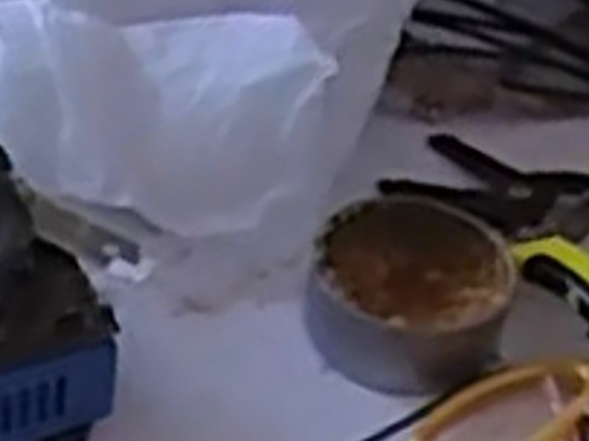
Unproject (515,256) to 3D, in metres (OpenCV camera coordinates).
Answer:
(0.071, 0.012, 0.585)

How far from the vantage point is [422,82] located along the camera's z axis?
654mm

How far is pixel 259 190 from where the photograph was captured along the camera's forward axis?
574mm

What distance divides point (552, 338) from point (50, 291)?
167mm

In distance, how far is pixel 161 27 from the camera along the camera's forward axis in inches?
23.59

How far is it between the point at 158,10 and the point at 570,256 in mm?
158

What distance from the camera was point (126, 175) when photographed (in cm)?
58.2

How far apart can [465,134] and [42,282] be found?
8.10 inches

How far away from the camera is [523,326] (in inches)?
22.94

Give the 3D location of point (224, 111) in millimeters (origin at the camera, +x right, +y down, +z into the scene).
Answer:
(-22, -35, 574)

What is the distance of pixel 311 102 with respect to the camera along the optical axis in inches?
22.29

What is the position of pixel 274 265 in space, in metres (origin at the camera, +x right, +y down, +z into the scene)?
(-0.007, 0.015, 0.592)

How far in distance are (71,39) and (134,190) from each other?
55 mm

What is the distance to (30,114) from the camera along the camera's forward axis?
0.590 metres

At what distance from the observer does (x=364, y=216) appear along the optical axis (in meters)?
0.579

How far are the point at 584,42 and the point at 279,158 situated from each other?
0.530ft

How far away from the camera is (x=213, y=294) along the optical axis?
578 mm
